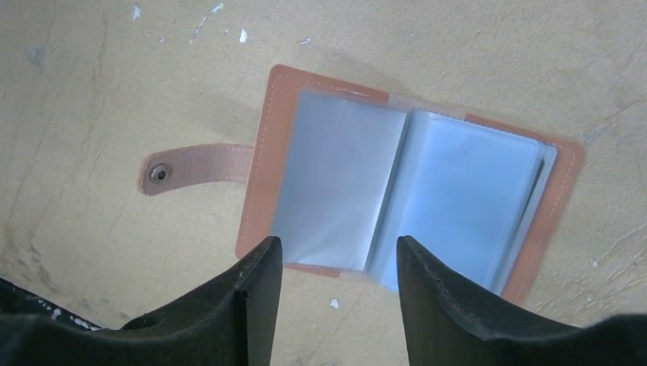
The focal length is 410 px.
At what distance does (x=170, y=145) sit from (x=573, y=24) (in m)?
0.229

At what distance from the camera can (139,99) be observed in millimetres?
263

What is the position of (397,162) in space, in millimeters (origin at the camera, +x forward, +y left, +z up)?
(211, -38, 10)

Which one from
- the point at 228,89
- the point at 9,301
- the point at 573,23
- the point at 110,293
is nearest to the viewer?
the point at 573,23

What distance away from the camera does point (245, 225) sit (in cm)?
23.9

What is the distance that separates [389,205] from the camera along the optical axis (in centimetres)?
21.5

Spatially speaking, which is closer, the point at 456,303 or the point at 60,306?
the point at 456,303

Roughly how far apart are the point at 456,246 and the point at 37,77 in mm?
288

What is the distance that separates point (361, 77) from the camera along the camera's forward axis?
219 mm

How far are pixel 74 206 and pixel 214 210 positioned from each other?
113mm

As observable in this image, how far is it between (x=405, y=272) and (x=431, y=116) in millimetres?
102

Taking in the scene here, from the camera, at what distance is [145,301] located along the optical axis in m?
0.293

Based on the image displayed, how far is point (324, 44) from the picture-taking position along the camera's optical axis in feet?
0.728

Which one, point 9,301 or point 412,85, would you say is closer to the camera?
point 412,85

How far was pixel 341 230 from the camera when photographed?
0.716 ft

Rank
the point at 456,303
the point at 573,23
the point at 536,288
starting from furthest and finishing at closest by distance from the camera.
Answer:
1. the point at 536,288
2. the point at 573,23
3. the point at 456,303

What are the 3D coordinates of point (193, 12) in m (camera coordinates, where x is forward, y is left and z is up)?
(0.241, 0.074, 0.097)

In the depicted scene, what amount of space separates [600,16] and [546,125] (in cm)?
5.2

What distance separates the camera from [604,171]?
191 millimetres

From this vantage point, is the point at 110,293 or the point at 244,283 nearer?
the point at 244,283

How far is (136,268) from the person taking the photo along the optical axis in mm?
290

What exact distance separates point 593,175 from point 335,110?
0.424 feet

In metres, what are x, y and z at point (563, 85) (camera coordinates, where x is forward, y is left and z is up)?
(0.191, -0.114, 0.046)
